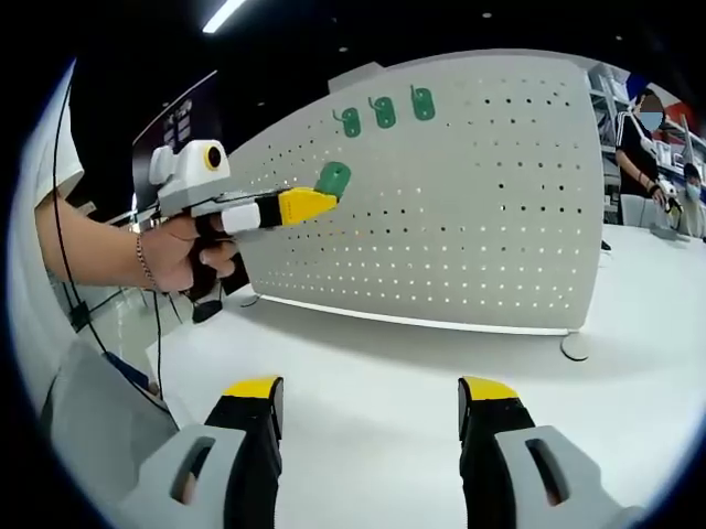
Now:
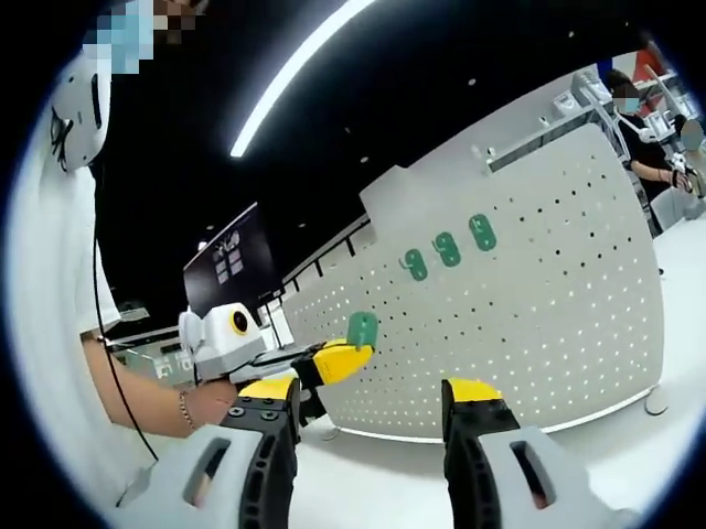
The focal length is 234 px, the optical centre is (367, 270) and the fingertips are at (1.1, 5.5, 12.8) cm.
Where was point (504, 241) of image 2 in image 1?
[443, 117]
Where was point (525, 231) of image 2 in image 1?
[467, 115]
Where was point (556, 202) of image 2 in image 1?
[507, 101]
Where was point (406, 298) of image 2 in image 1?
[334, 153]
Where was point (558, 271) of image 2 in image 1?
[493, 161]
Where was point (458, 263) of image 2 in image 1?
[391, 126]
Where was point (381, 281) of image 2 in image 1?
[314, 135]
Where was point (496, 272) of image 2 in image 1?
[428, 142]
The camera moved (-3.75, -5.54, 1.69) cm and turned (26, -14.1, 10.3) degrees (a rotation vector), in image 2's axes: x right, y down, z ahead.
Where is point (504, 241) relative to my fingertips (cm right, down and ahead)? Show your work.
Same point in image 1: (443, 117)
Lens distortion: too large to triangulate
Estimated depth ≈ 24.1 cm
Right of the camera ≈ 16.3 cm
Down from the camera ≈ -3.4 cm
Offset = (right, down, depth) - fingertips = (16.3, -3.4, 24.1) - (1.1, 5.5, 12.8) = (15.2, -8.9, 11.3) cm
Is that point where the fingertips would close? no
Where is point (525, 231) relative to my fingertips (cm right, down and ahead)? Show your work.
Same point in image 1: (467, 115)
Lens distortion: too large to triangulate
Estimated depth ≈ 22.3 cm
Right of the camera ≈ 18.4 cm
Down from the camera ≈ -4.4 cm
Offset = (right, down, depth) - fingertips = (18.4, -4.4, 22.3) - (1.1, 5.5, 12.8) = (17.3, -9.9, 9.5) cm
Is that point where the fingertips would close? no
